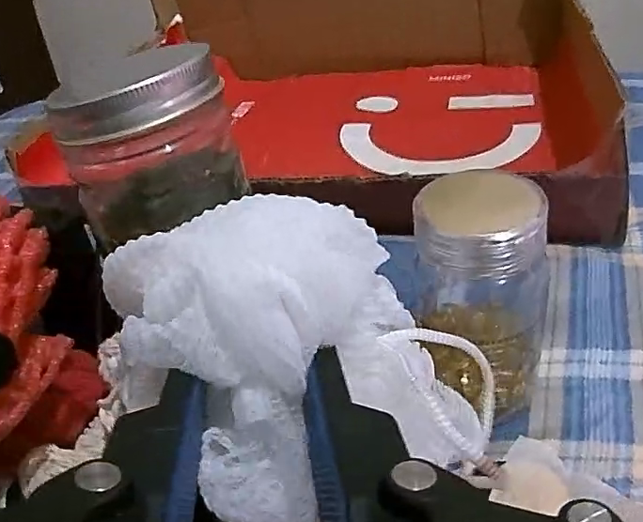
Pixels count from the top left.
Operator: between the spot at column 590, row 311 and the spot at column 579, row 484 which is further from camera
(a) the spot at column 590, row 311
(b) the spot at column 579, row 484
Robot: (a)
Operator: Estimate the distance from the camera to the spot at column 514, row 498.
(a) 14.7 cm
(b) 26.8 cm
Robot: (a)
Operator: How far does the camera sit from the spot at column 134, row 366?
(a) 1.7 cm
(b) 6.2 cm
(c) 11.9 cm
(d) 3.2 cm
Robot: (c)
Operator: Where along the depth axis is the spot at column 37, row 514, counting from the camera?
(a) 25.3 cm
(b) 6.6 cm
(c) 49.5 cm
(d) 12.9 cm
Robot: (b)
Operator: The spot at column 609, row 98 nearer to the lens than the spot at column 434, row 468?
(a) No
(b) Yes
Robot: (a)
